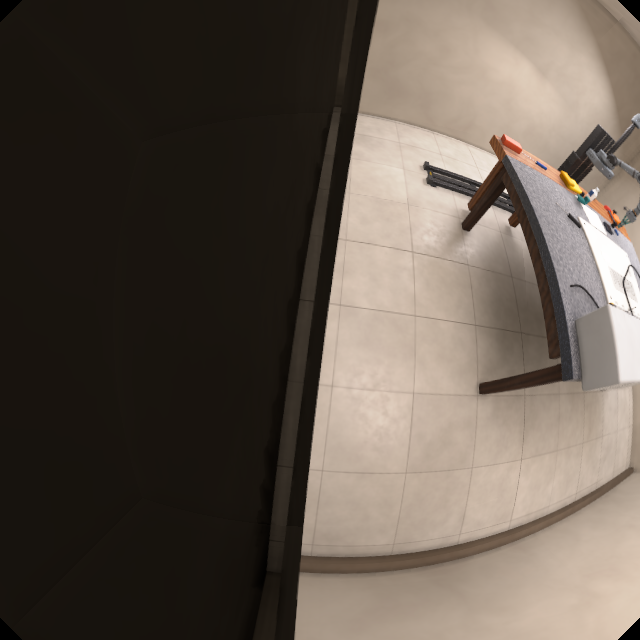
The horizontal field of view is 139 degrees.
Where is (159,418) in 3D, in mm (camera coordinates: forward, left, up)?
(123, 91, -56)

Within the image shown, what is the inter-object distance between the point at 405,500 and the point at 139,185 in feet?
5.171

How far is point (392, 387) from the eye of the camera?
1.344 m

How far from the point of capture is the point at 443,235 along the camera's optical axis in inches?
67.34

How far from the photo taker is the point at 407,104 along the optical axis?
2.000 metres

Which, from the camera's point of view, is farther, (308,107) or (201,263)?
(308,107)

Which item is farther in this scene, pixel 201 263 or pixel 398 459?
pixel 398 459

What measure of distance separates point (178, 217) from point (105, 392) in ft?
0.311

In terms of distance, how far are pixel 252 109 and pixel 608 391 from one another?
3337 mm

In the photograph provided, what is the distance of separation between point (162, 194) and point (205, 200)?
5.1 centimetres

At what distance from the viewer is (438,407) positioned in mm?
1321

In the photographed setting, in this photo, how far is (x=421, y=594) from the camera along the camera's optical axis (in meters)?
0.678

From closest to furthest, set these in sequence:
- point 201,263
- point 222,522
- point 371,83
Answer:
point 201,263 < point 222,522 < point 371,83

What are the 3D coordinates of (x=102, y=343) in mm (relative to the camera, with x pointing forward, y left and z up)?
(77, 83, -9)

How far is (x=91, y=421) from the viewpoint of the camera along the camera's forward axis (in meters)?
0.068

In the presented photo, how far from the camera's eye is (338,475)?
3.862ft

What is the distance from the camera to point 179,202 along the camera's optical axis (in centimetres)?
11.7

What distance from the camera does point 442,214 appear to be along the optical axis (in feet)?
5.848

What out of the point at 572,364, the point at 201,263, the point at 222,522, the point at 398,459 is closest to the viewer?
the point at 201,263

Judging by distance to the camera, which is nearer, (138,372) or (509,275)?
(138,372)

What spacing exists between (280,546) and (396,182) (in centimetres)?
257.5

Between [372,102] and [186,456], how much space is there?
3113mm

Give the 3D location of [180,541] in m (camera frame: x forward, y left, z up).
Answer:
(0.129, 0.106, -0.168)
